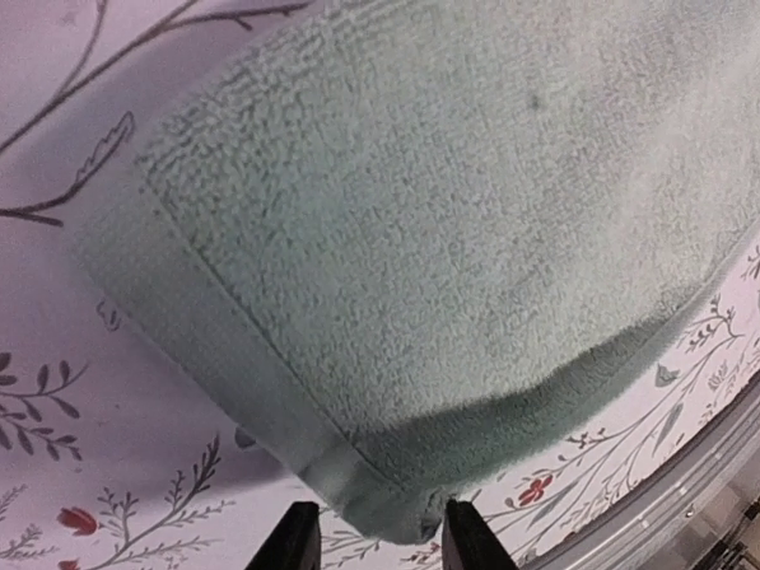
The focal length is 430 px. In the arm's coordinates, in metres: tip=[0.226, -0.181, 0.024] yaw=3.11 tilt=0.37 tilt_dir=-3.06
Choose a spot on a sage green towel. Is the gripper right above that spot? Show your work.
Sage green towel: pixel (414, 232)
Spot straight below the gripper: (356, 467)
Offset right in the picture: about 0.015 m
Offset up in the picture: about 0.063 m
Picture right, in the arm's axes = (cos(yaw), sin(yaw)) = (cos(3.11), sin(3.11)) = (-1.000, 0.032)
Picture up, in the arm's axes = (-sin(yaw), cos(yaw)) = (-0.032, -1.000)
Move = offset right * picture right + offset up * picture up = 0.015 * (-1.000, 0.032) + 0.063 * (-0.032, -1.000) = (-0.017, -0.063) m
Target = tip + move = (0.226, -0.181) + (-0.017, -0.063) = (0.209, -0.244) m
Distance to move = sqrt((-0.017)^2 + (-0.063)^2) = 0.065 m
Lined up (within 0.02 m)? 0.065 >= 0.02, so no
